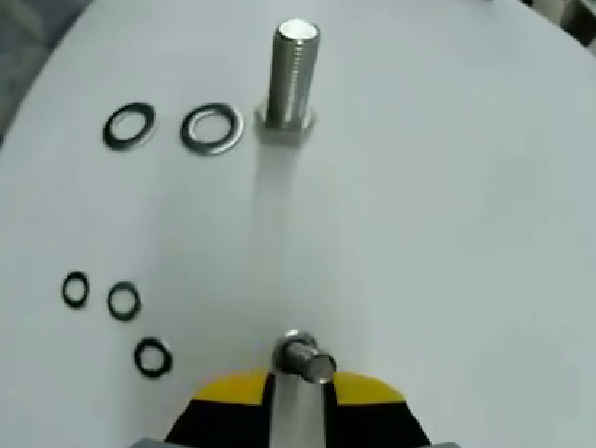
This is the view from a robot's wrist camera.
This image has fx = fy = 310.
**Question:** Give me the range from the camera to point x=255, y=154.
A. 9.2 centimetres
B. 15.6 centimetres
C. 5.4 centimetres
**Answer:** B

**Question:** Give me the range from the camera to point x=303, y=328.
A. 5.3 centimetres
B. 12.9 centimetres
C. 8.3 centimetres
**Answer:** B

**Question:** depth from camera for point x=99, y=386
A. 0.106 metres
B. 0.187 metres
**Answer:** A

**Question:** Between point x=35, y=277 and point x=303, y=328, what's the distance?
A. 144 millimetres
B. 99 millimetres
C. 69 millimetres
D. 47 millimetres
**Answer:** A

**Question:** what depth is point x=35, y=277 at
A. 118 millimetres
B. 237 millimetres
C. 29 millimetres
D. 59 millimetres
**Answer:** A

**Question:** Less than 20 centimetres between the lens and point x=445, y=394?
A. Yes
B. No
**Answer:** A

